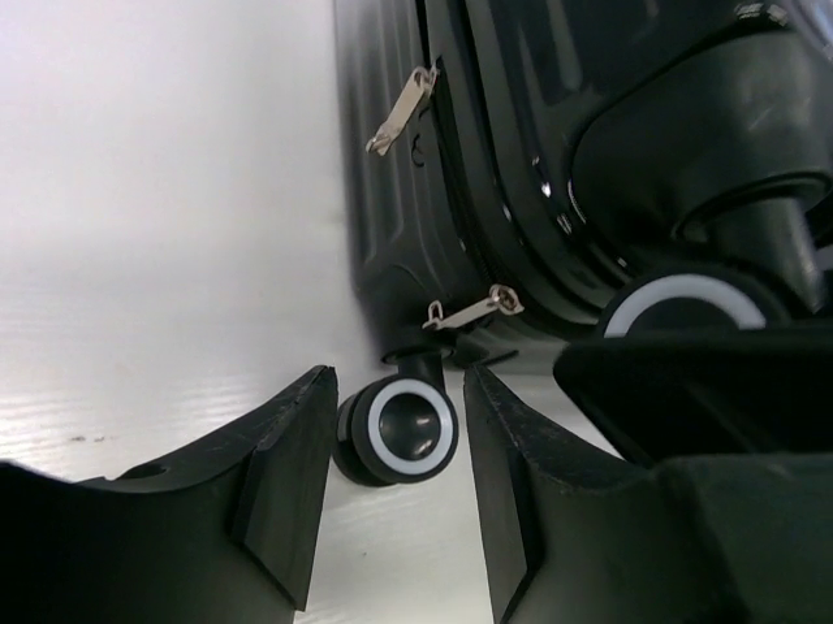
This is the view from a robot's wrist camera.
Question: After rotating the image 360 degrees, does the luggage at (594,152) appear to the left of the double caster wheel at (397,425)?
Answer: no

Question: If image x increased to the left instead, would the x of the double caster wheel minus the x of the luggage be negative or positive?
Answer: positive

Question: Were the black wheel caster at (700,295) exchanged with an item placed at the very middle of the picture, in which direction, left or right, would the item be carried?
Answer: right

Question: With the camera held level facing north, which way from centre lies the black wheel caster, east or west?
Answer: east

